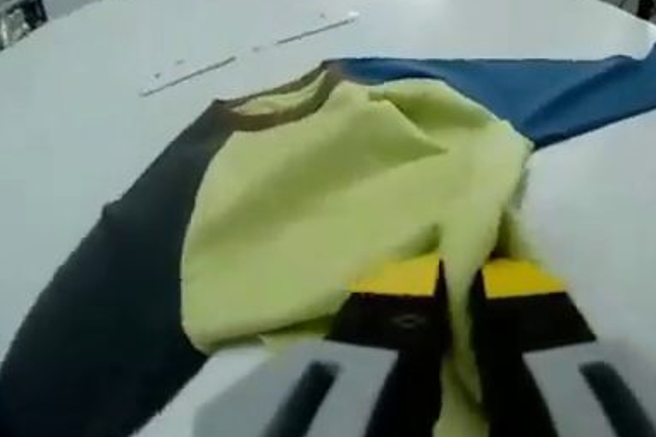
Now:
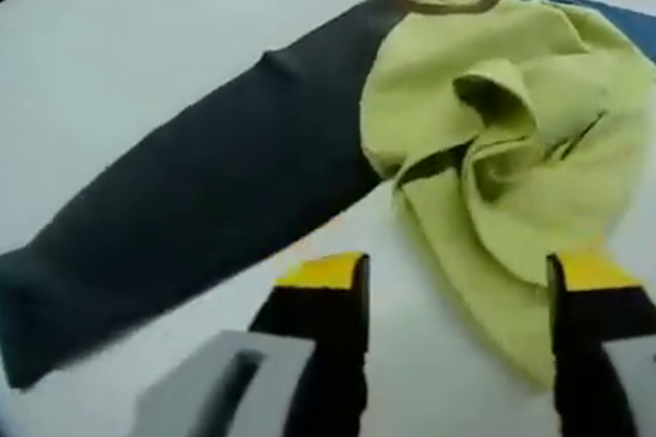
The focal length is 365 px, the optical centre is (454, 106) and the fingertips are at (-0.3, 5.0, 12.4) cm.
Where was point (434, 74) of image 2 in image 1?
[248, 221]
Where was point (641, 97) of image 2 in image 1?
[504, 191]
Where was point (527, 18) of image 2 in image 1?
[350, 119]
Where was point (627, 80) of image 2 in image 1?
[484, 173]
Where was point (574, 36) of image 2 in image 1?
[409, 132]
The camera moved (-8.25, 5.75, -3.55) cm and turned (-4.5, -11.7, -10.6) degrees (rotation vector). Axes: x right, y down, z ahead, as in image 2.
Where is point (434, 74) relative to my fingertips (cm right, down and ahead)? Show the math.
Same point in image 1: (248, 221)
Lens distortion: too large to triangulate
Depth: about 25.4 cm
Right of the camera = (x - centre x) * depth / focal length = (434 - 454) * 25.4 / 365 = -1.4 cm
Down from the camera = (y - centre y) * depth / focal length = (74 - 106) * 25.4 / 365 = -2.2 cm
From the fingertips = (right, down, depth) - fingertips = (-1.4, -2.2, 25.4) - (-0.3, 5.0, 12.4) = (-1.1, -7.2, 13.0) cm
Would closing now pinch that exact spot? no
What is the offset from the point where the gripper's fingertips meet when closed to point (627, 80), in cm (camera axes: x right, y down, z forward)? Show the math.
Same point in image 1: (484, 173)
Lens distortion: too large to triangulate
Depth: about 28.5 cm
Right of the camera: about 14.7 cm
Down from the camera: about -2.2 cm
From the fingertips = (right, down, depth) - fingertips = (14.7, -2.2, 28.5) - (-0.3, 5.0, 12.4) = (15.0, -7.2, 16.1) cm
Would closing now pinch that exact spot? no
